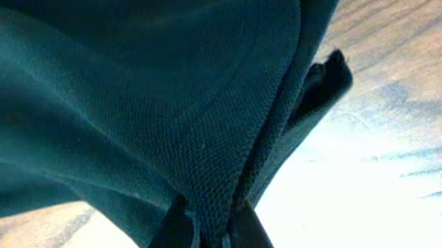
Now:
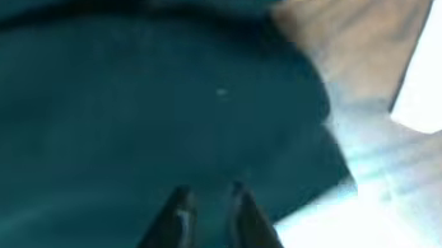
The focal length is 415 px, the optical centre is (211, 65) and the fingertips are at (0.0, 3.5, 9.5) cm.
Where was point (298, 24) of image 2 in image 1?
[374, 27]
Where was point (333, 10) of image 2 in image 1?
[408, 18]
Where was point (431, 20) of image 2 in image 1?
out of view
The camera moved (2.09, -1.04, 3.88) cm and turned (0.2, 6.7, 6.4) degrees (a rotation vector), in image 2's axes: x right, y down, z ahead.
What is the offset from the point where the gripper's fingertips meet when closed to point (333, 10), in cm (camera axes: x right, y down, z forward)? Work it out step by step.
In image 1: (408, 18)
Lens distortion: small, but the shift is too small to rely on once the turn is undone
Estimated depth ≈ 22.7 cm
Right of the camera = (x − centre x) × depth ÷ focal length = (333 − 211) × 22.7 ÷ 415 = 6.7 cm
Down from the camera = (y − centre y) × depth ÷ focal length = (10 − 65) × 22.7 ÷ 415 = -3.0 cm
From the fingertips = (right, down, depth) − fingertips = (6.7, -3.0, 22.7) − (0.0, 3.5, 9.5) = (6.7, -6.5, 13.2) cm
Would closing now pinch that exact spot? no
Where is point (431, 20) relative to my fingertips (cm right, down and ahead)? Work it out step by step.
In image 1: out of view, so can't triangulate
Estimated depth ≈ 22.4 cm
Right of the camera = (x − centre x) × depth ÷ focal length = (431 − 211) × 22.4 ÷ 415 = 11.9 cm
Down from the camera = (y − centre y) × depth ÷ focal length = (20 − 65) × 22.4 ÷ 415 = -2.4 cm
From the fingertips = (right, down, depth) − fingertips = (11.9, -2.4, 22.4) − (0.0, 3.5, 9.5) = (11.9, -5.9, 12.9) cm
Would closing now pinch that exact spot? no
